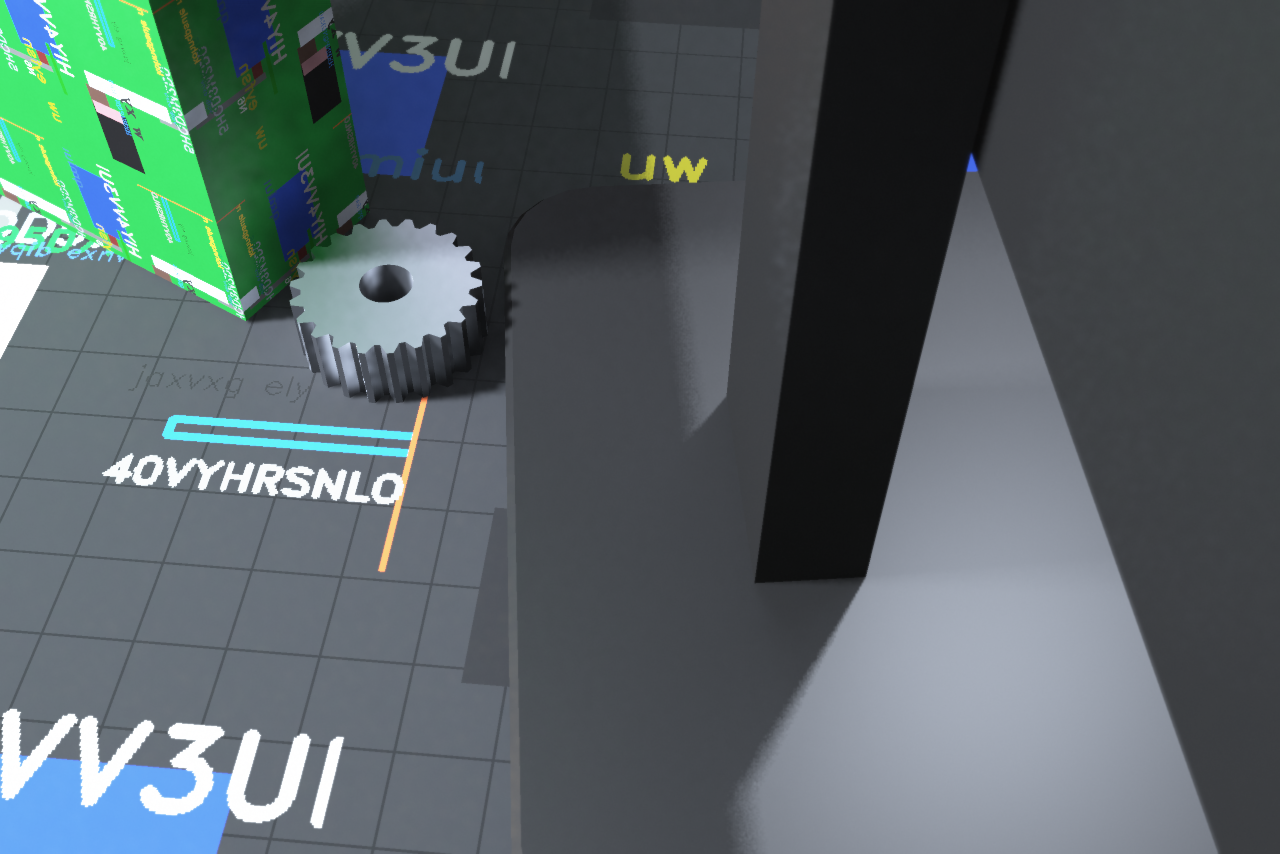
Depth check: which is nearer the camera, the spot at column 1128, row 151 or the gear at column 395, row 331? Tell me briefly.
The spot at column 1128, row 151, I think.
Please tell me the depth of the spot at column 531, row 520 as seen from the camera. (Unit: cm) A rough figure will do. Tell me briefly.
Roughly 31 cm.
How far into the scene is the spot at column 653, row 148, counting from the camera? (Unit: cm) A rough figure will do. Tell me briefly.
About 41 cm.
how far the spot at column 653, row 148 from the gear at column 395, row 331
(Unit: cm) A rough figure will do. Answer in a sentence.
They're about 12 cm apart.
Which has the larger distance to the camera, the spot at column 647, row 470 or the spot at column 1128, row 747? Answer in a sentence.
The spot at column 647, row 470 is the more distant one.
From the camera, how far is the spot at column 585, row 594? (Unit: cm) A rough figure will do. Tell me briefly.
Depth: 30 cm.
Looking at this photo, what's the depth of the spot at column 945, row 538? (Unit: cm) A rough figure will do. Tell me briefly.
Somewhere near 31 cm.
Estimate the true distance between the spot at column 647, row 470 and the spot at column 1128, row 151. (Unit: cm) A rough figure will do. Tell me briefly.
approx 18 cm
